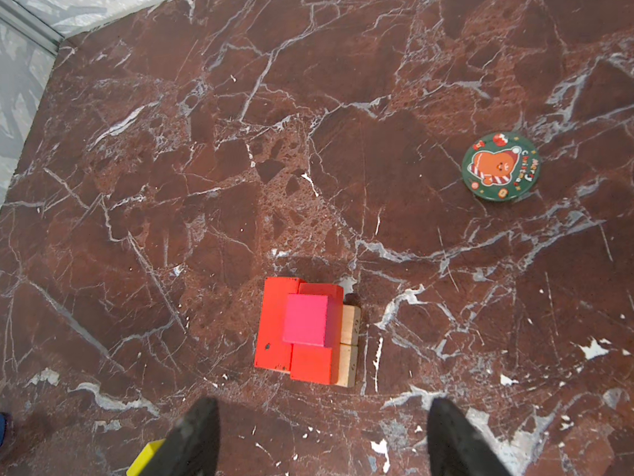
Which way, right or left, should the round green badge be shifted to be centred horizontally in the image?
left

Which direction, right or left, would a robot push the round green badge to get it to the pink-magenta cube at <307, 326>?
left

On screen, relative to the pink-magenta cube at <307, 326>, is the round green badge up or down?
up

Determine whether a 7 centimetres forward translation of the gripper leaves the fingertips short of the point level with the pink-magenta cube at <307, 326>. True or false?
true

